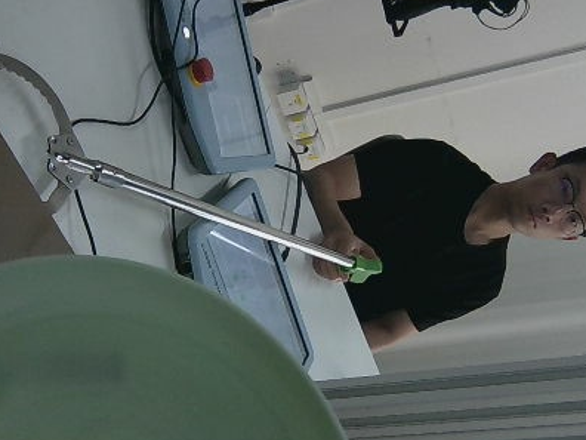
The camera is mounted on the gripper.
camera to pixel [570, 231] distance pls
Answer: approximately 1.46 m
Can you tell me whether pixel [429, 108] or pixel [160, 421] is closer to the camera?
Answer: pixel [160, 421]
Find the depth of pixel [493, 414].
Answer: approximately 0.44 m
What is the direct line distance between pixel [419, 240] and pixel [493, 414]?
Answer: approximately 1.13 m
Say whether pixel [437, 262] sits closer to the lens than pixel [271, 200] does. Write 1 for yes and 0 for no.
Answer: 0
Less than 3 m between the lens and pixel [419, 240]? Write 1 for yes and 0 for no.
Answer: 1
